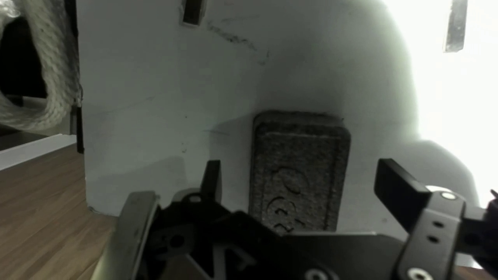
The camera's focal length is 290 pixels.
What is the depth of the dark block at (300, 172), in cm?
15.9
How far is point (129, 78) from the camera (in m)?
0.176
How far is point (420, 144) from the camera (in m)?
0.171
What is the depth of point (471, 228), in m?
0.111
